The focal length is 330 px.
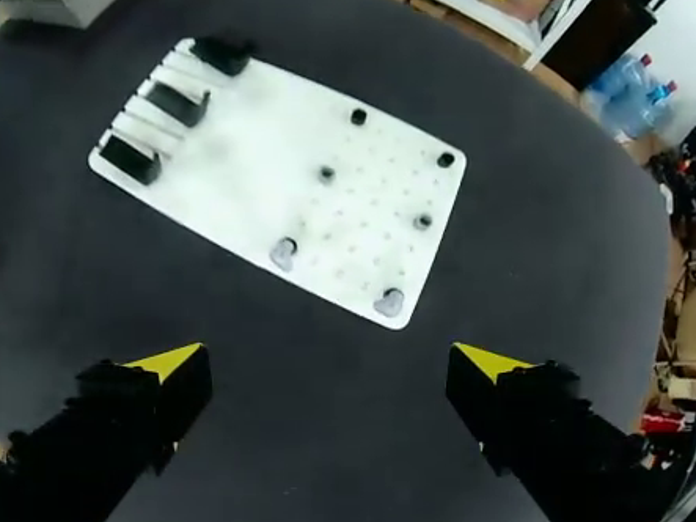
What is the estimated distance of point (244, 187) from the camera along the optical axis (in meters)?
0.233

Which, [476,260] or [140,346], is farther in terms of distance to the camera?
[476,260]

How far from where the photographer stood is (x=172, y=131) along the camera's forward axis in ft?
0.756

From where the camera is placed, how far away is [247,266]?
0.230 m

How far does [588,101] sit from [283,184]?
6.028ft

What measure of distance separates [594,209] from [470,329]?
8.25 inches

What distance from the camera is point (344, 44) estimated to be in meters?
0.277

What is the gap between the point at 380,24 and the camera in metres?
0.289

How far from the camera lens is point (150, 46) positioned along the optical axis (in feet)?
0.816

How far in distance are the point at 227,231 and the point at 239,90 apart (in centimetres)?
12.5

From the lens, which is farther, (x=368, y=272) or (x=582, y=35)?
(x=582, y=35)

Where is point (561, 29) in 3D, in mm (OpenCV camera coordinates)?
(964, -995, 969)

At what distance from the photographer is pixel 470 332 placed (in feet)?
0.806

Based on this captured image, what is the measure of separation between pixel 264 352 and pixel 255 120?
0.588 feet

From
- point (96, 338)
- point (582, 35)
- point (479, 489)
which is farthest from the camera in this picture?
point (582, 35)

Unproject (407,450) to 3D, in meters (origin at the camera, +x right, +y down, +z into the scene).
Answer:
(0.046, 0.147, 0.224)

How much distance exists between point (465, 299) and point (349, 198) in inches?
4.71

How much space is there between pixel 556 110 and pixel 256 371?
0.408 meters

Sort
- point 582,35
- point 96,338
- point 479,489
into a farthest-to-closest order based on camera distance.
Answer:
point 582,35 > point 479,489 > point 96,338

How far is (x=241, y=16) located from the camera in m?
0.269

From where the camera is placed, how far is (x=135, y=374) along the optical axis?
0.070 m

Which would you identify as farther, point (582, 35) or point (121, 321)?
point (582, 35)

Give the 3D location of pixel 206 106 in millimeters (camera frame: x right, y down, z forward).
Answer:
(-108, -116, 216)
